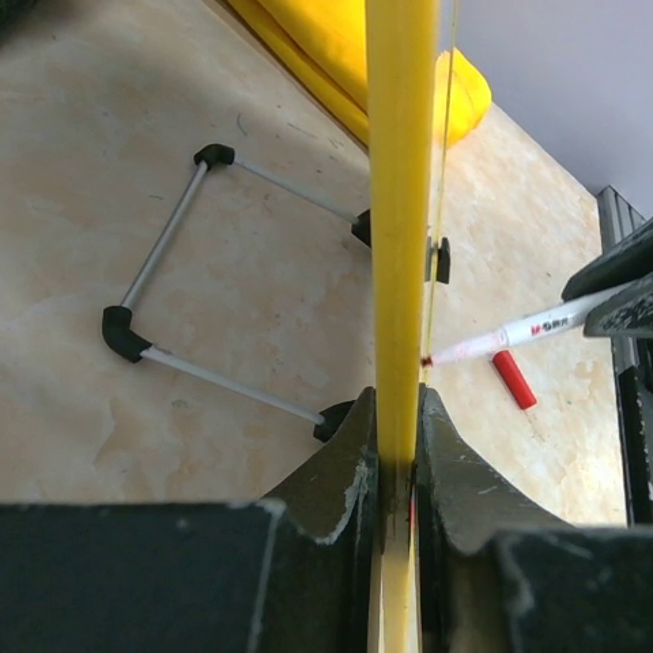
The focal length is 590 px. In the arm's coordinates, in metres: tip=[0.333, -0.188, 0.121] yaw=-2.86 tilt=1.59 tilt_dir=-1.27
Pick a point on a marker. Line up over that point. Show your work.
Marker: at (562, 319)
Going straight down, the gripper lands at: (232, 548)
Error right in the image ≈ 0.071 m
Error up in the image ≈ 0.063 m
Image right, in the arm's axes = (cos(yaw), sin(yaw)) = (cos(-2.86), sin(-2.86)) = (-0.961, -0.278)
Image up, in the arm's axes = (-sin(yaw), cos(yaw)) = (0.278, -0.961)
Move = error right × image right + error up × image up = 0.071 × (-0.961, -0.278) + 0.063 × (0.278, -0.961) = (-0.051, -0.080) m
New position = tip + move = (0.333, -0.188) + (-0.051, -0.080) = (0.282, -0.268) m
Distance to move = √((-0.051)² + (-0.080)²) = 0.095 m
Lined up already (within 0.02 m)? 0.095 ≥ 0.02, so no
